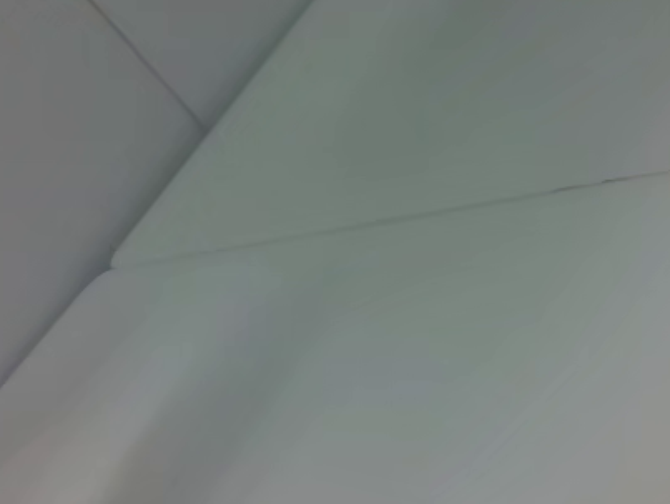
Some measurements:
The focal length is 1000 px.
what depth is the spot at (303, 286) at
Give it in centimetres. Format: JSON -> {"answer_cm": 67.0}
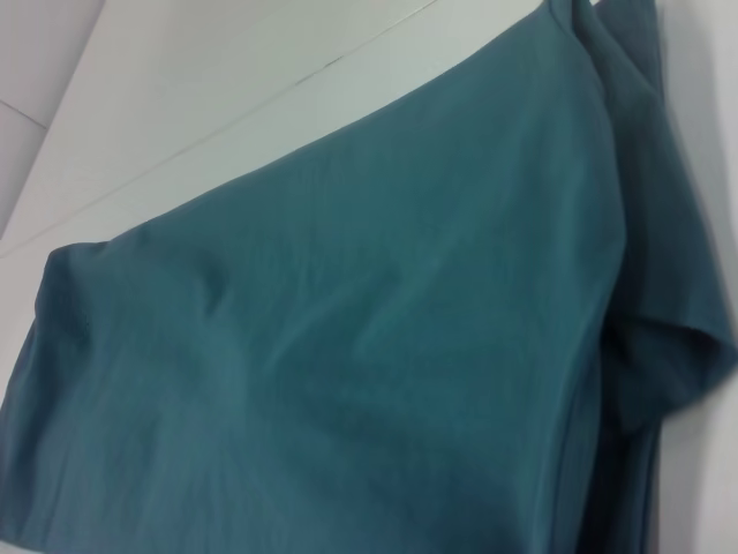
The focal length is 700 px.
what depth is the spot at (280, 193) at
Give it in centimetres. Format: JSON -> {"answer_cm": 40.5}
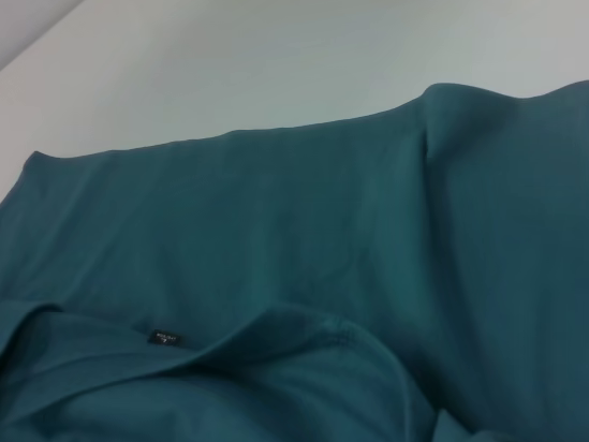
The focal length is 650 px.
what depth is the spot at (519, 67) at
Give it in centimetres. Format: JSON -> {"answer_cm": 47.2}
